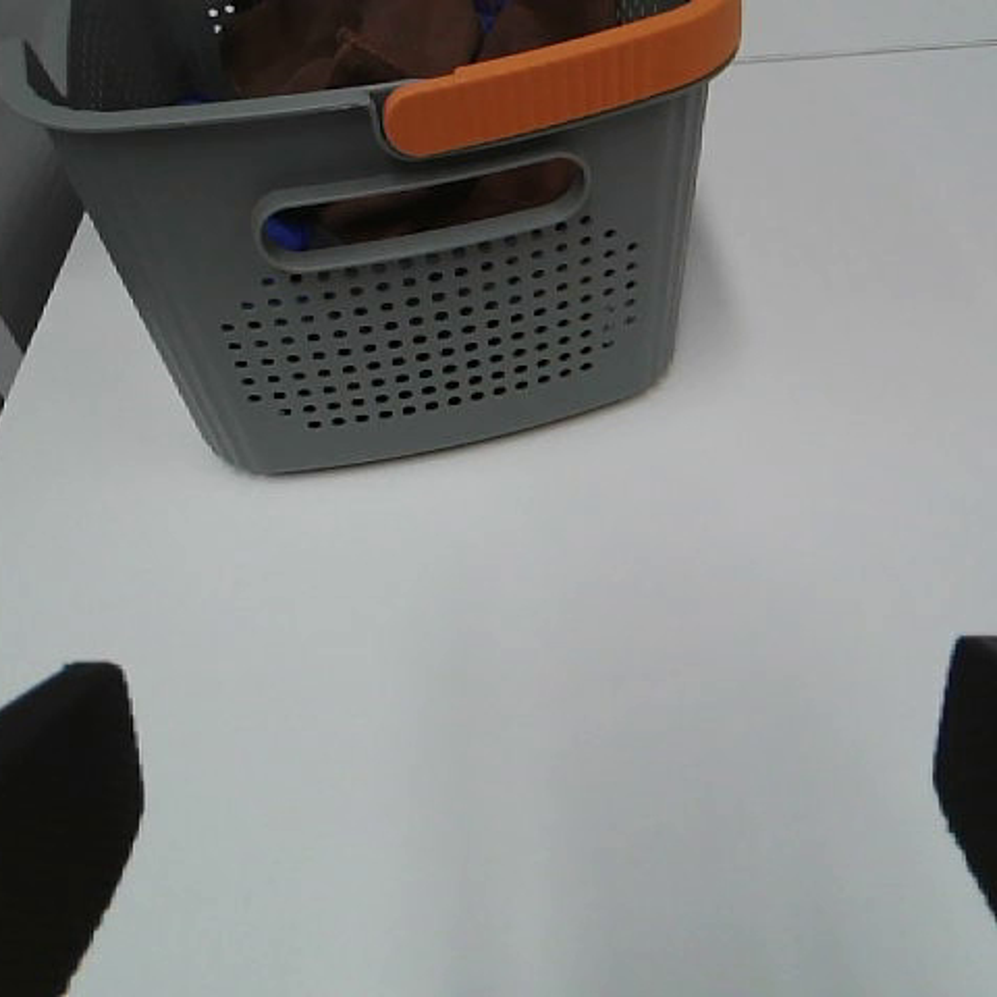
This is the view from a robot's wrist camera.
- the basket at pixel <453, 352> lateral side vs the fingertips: left
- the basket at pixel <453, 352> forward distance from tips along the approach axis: 0.317 metres
